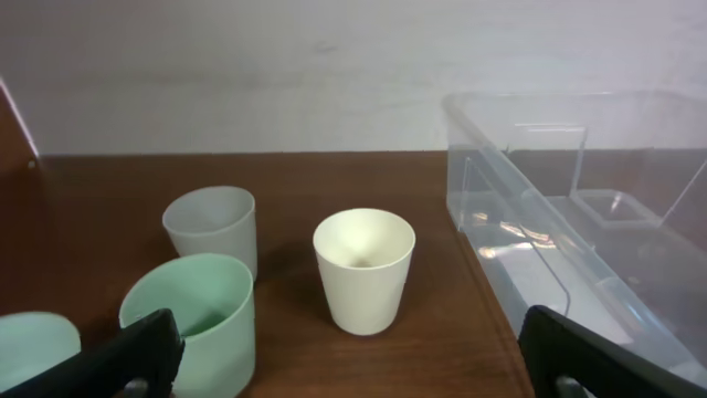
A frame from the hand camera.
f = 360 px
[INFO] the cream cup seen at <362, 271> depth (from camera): 0.24 m
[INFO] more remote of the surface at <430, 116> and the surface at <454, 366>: The surface at <430, 116>
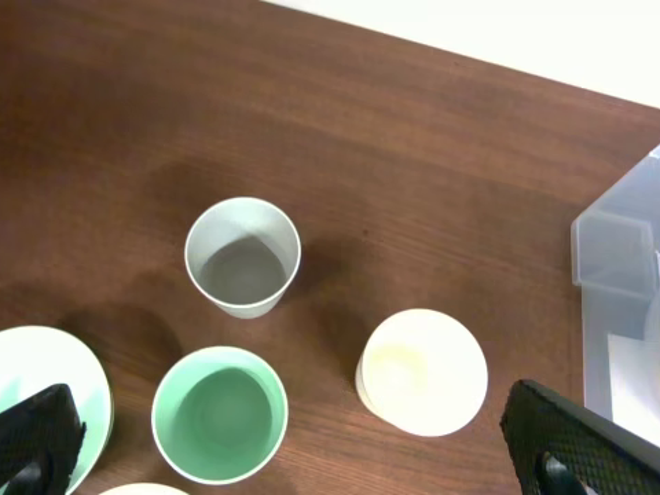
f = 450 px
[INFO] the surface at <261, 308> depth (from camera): 0.31 m
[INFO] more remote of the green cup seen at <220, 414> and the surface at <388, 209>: The surface at <388, 209>
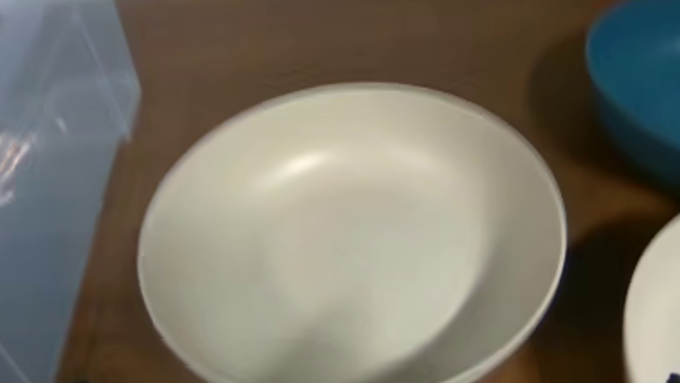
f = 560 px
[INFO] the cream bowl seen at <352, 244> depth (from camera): 0.32 m
